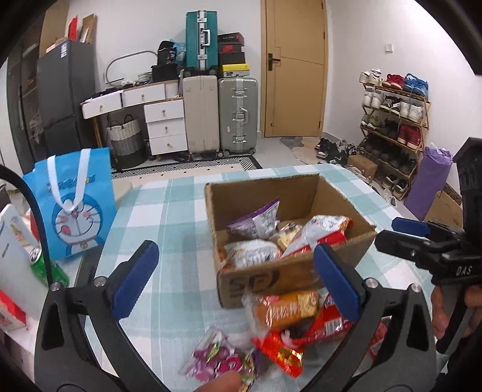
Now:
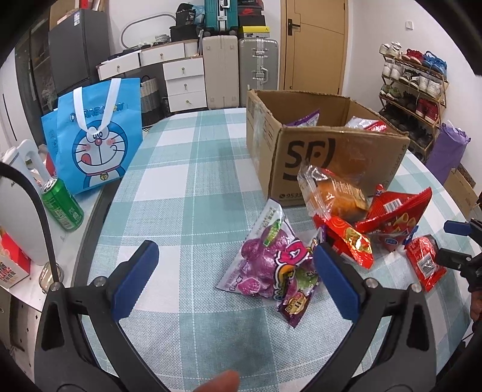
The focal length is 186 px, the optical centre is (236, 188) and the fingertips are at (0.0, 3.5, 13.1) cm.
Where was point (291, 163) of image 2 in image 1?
[236, 288]
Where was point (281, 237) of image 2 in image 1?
[222, 351]
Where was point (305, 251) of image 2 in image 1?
[241, 364]
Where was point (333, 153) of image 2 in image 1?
[279, 277]
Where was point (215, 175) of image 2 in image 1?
[178, 269]
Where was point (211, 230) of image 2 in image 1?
[174, 327]
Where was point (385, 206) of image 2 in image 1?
[326, 324]
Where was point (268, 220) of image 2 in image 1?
[212, 340]
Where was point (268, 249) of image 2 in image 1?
[209, 362]
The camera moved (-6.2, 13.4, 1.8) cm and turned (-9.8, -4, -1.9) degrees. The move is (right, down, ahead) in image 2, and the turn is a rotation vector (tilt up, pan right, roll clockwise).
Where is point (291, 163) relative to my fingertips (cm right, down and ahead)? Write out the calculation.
In image 1: (236, 288)
Lens distortion: too large to triangulate
Depth by eye ≈ 23.7 cm
Right of the camera ≈ 7.3 cm
Down from the camera ≈ -3.3 cm
Offset = (right, down, depth) - fingertips = (7.3, -3.3, 23.7) - (0.0, 3.5, 13.1) = (7.3, -6.8, 10.6) cm
Between the fingers? no
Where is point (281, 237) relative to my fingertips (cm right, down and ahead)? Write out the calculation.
In image 1: (222, 351)
Lens distortion: too large to triangulate
Depth by eye ≈ 19.2 cm
Right of the camera ≈ 4.8 cm
Down from the camera ≈ 5.3 cm
Offset = (right, down, depth) - fingertips = (4.8, 5.3, 19.2) - (0.0, 3.5, 13.1) = (4.8, 1.8, 6.1) cm
Between the fingers? no
